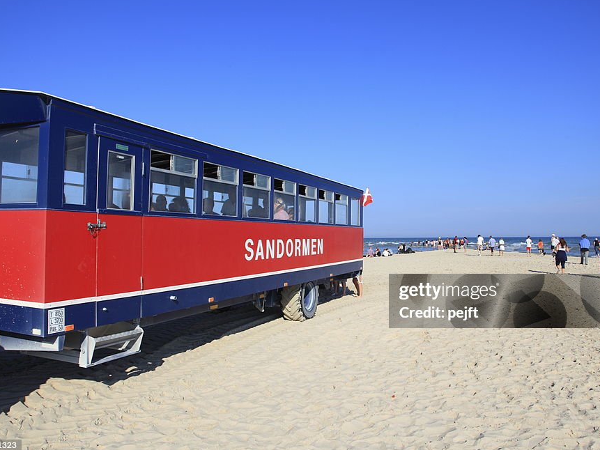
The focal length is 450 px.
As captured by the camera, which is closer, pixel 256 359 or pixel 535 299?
pixel 256 359

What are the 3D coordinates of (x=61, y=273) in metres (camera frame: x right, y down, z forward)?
(-2.61, 0.53, 5.08)

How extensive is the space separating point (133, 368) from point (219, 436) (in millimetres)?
2556

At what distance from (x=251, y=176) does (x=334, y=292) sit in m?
6.42

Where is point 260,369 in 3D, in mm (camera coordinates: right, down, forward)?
(-615, 2255, 7096)

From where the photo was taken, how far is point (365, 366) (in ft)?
23.6

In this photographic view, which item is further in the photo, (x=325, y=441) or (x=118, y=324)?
(x=118, y=324)

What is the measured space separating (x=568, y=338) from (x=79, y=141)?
9198mm

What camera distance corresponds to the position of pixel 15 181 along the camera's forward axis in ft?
17.2

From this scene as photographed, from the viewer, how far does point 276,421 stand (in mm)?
5353

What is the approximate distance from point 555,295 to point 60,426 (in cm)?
1444

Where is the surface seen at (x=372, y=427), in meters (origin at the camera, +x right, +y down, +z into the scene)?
(0.83, 2.30, 5.13)

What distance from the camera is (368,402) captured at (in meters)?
5.79

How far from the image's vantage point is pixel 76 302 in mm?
5245

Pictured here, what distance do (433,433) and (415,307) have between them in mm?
7518

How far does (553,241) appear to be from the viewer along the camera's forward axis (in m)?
33.4

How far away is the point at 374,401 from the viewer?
19.1 ft

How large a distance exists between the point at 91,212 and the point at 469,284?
15.0m

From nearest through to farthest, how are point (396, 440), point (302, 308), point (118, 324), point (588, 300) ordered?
1. point (396, 440)
2. point (118, 324)
3. point (302, 308)
4. point (588, 300)

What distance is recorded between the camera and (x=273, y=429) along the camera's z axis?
16.9 feet

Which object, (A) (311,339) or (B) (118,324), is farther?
(A) (311,339)

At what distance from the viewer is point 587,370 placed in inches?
268

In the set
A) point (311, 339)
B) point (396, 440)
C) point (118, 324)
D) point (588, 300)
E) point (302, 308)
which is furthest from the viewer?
point (588, 300)
